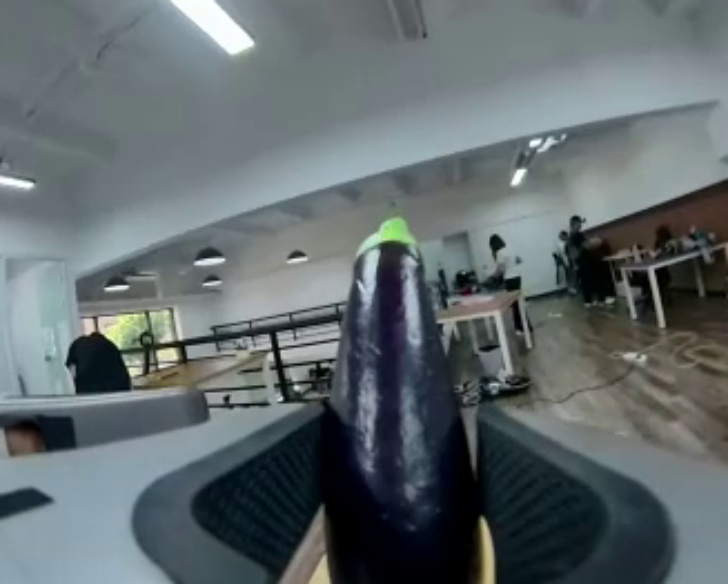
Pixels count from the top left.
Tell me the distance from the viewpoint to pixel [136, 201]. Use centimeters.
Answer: 393.6 centimeters
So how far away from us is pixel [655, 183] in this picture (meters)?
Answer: 3.813 meters
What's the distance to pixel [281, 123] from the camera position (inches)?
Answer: 128.2 inches
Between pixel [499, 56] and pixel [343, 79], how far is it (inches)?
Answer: 63.4 inches
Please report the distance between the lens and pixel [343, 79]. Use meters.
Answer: 3.031 meters
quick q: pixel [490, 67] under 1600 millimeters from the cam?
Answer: no
